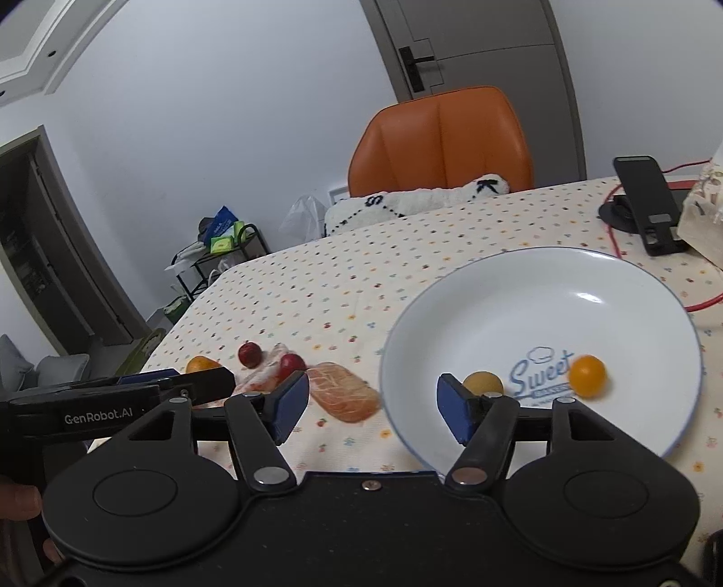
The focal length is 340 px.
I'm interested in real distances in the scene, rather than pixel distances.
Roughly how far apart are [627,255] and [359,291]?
0.947ft

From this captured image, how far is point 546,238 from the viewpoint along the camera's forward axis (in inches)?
12.82

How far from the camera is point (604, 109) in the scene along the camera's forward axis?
993 mm

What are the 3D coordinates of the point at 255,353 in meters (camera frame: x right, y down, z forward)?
(-0.115, 0.055, 0.320)

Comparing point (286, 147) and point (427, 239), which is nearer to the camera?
point (427, 239)

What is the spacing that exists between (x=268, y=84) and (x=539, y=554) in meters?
1.891

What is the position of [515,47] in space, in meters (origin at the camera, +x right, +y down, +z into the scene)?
(0.678, -1.183, 1.151)

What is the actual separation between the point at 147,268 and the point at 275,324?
2533mm

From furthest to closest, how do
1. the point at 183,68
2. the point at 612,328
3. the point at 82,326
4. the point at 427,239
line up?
1. the point at 82,326
2. the point at 183,68
3. the point at 427,239
4. the point at 612,328

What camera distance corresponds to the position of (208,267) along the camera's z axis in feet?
6.602

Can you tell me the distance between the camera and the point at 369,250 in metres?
0.449

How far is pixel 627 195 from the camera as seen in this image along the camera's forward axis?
0.262 m

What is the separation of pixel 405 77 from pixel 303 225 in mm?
886

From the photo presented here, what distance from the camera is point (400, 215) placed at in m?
0.737

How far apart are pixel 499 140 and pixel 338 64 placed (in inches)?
46.10

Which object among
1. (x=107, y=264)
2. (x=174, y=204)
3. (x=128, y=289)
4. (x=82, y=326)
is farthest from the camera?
(x=82, y=326)

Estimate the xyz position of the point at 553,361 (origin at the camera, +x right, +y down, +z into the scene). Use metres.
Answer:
(0.123, 0.043, 0.202)

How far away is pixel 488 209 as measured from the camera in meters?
0.436

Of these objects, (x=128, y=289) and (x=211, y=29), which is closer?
(x=211, y=29)

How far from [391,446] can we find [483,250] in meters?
0.234

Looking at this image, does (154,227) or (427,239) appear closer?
(427,239)

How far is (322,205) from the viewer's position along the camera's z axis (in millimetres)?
1661

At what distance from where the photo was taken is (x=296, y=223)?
1604mm
